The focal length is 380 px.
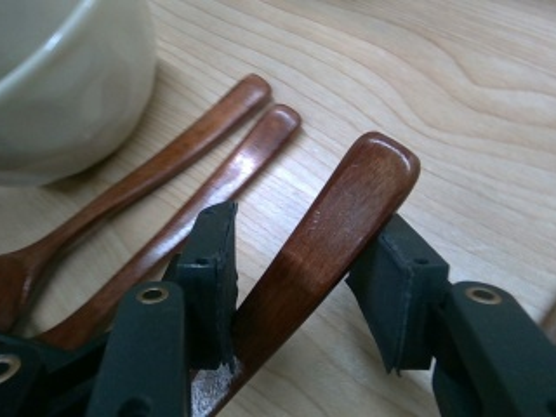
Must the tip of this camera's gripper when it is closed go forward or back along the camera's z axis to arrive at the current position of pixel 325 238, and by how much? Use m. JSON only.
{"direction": "back", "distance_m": 0.031}

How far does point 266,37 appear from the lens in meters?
0.177

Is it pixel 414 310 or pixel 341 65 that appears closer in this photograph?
pixel 414 310

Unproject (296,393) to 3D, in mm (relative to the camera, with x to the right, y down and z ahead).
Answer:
(5, 54, 110)

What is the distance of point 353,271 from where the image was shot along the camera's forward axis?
3.93 inches

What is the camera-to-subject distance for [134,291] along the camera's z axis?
68 mm

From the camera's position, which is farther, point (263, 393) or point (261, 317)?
point (263, 393)

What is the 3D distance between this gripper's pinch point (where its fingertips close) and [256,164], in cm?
4.0

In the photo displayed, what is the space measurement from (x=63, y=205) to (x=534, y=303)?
0.175 metres

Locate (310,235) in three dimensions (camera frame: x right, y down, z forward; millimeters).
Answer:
(7, 6, 83)

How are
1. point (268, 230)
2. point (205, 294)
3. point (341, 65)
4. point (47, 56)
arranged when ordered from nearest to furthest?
point (205, 294) < point (47, 56) < point (268, 230) < point (341, 65)

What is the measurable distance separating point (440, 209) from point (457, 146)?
0.082 ft

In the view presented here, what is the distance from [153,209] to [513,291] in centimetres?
12.5

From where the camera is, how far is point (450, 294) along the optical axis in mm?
69

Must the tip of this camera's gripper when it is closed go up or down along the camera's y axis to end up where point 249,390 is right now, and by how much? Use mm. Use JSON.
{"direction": "down", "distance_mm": 48}

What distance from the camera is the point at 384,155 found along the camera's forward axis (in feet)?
0.263

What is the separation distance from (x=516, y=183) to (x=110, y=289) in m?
0.136

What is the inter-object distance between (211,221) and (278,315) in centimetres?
2.6

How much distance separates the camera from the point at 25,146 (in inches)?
4.60

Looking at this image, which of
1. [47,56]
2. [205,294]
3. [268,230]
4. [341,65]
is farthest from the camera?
[341,65]

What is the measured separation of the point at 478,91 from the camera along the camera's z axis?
14.1cm

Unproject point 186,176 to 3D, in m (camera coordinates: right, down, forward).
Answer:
(-0.037, -0.013, 0.151)

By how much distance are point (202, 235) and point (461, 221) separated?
0.085 m

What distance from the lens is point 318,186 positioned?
5.42 inches

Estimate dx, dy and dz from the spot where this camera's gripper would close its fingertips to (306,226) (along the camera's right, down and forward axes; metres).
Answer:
(0.002, -0.002, -0.030)

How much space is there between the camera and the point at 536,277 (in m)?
0.111

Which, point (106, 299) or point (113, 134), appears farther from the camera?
point (113, 134)
